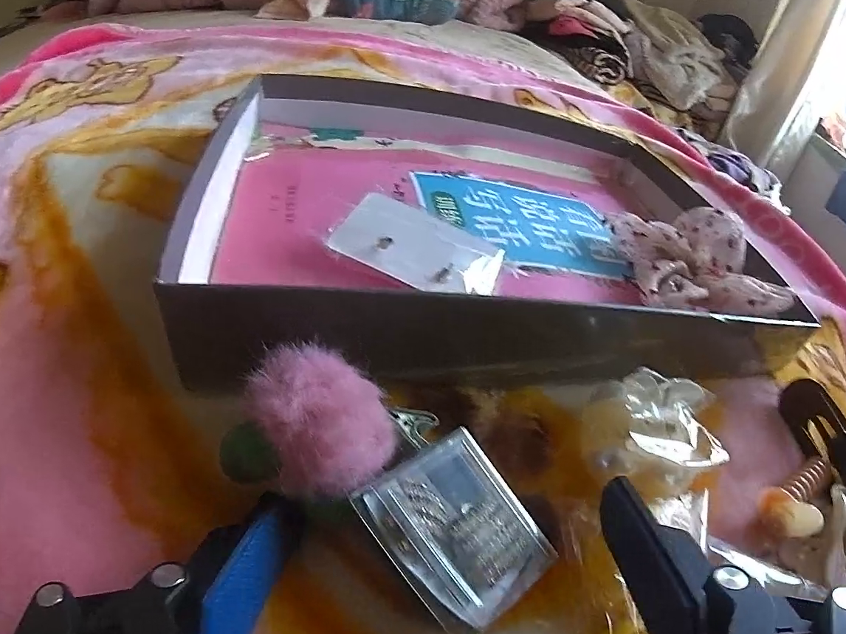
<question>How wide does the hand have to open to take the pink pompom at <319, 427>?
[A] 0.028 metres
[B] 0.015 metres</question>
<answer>A</answer>
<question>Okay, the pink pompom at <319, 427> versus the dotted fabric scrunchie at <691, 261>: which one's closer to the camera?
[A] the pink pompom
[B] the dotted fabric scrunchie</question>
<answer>A</answer>
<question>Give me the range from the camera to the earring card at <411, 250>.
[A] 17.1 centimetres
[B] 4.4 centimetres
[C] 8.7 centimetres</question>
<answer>A</answer>
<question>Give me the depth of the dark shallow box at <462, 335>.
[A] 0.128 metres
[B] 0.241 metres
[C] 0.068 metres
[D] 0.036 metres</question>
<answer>A</answer>
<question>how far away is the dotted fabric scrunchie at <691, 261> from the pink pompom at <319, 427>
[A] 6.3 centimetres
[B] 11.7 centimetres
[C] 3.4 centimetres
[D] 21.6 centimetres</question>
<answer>D</answer>
